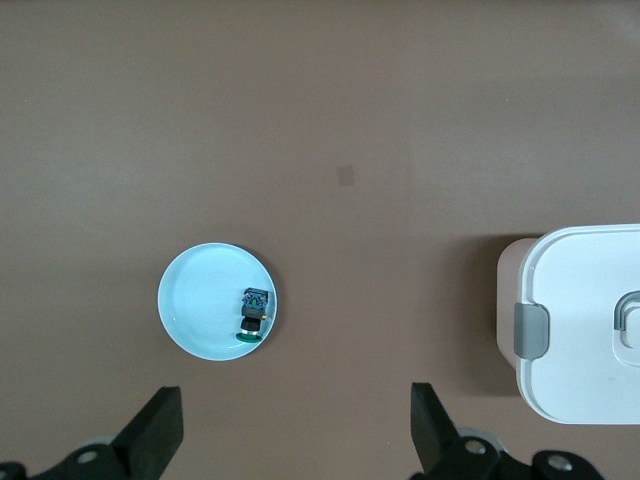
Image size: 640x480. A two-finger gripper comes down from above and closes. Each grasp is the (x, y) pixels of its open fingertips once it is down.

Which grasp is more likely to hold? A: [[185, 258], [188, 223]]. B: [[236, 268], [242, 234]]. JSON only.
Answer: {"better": "B", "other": "finger_hits_object"}

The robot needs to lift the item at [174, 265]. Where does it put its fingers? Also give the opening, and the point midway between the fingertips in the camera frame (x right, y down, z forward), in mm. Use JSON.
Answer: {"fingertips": [[235, 320], [260, 350]], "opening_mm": 62, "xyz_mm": [-118, 143, 608]}

